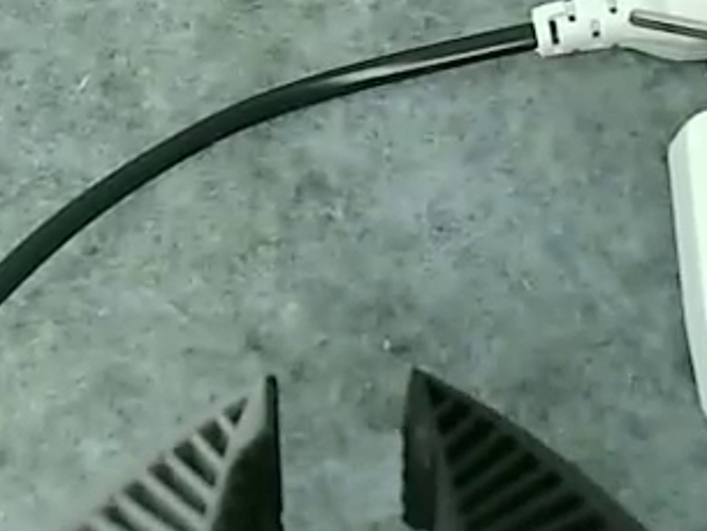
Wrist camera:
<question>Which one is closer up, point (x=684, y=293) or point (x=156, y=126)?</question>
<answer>Point (x=684, y=293)</answer>
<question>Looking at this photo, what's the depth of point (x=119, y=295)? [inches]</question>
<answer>Roughly 7.6in</answer>
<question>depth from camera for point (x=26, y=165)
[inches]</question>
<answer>Roughly 8.1in</answer>
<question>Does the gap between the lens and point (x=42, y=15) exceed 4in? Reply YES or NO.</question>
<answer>YES</answer>
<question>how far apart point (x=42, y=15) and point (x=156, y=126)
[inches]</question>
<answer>Roughly 1.5in</answer>
